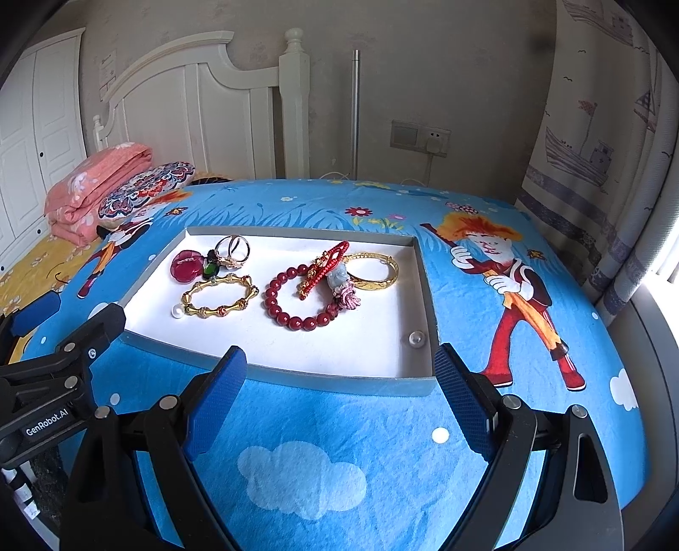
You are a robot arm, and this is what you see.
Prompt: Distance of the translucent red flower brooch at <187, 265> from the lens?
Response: Looking through the camera, the translucent red flower brooch at <187, 265> is about 252 millimetres away.

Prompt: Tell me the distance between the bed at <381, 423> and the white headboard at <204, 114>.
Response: The bed at <381, 423> and the white headboard at <204, 114> are 1081 millimetres apart.

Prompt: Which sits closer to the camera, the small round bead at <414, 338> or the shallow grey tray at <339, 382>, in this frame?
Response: Between the shallow grey tray at <339, 382> and the small round bead at <414, 338>, the nearer to the camera turns out to be the shallow grey tray.

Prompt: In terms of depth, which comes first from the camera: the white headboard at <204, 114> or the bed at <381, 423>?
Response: Of the white headboard at <204, 114> and the bed at <381, 423>, the lower depth value goes to the bed.

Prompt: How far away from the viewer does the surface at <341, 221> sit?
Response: The surface at <341, 221> has a depth from the camera of 371 millimetres.

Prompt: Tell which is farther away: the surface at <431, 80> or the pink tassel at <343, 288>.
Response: As for the surface at <431, 80> and the pink tassel at <343, 288>, the farther away is the surface at <431, 80>.

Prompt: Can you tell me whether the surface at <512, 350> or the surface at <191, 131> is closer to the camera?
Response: Weighing the surface at <512, 350> against the surface at <191, 131> for camera distance, the nearer is the surface at <512, 350>.

